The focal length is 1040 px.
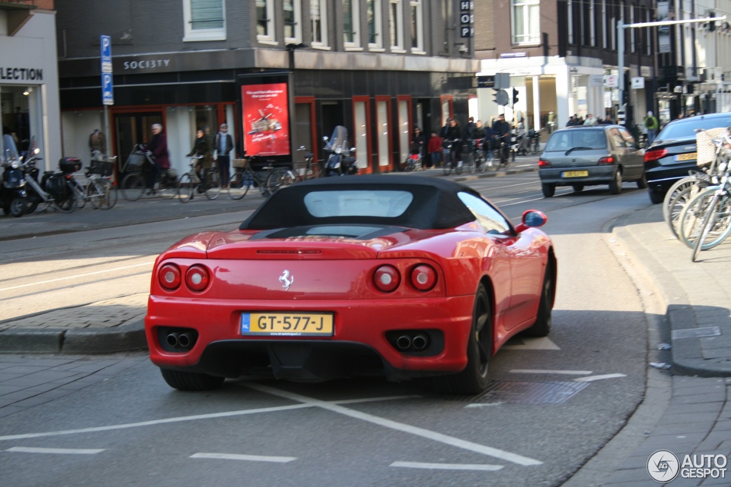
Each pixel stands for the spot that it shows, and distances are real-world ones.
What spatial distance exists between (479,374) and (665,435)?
1154mm

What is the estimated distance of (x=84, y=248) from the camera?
15594mm

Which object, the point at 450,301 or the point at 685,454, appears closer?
the point at 685,454

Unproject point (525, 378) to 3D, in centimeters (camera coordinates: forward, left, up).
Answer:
(614, -94, -80)

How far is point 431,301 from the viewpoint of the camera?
523 cm

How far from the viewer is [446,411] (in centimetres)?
539

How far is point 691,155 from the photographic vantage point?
60.2 ft

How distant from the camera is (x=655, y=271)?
1002 cm

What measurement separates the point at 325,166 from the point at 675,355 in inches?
905

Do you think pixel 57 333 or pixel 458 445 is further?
pixel 57 333

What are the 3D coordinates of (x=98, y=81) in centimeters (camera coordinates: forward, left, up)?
(3194, 822, 500)

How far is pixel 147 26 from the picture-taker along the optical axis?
31.3 meters

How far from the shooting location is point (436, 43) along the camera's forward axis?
43062 millimetres

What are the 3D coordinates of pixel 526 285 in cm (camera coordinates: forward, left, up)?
(679, -105, -27)

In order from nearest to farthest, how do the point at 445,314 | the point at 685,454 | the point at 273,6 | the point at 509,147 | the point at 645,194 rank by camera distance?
1. the point at 685,454
2. the point at 445,314
3. the point at 645,194
4. the point at 273,6
5. the point at 509,147

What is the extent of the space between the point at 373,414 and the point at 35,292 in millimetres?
6377

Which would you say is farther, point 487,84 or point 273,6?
point 487,84

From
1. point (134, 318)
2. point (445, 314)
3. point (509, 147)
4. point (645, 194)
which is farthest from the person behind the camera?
point (509, 147)

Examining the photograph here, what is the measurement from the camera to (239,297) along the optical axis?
17.6 ft

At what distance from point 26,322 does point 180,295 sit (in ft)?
9.02

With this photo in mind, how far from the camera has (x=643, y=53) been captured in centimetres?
7162

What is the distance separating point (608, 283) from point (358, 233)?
5228mm

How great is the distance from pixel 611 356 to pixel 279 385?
86.9 inches
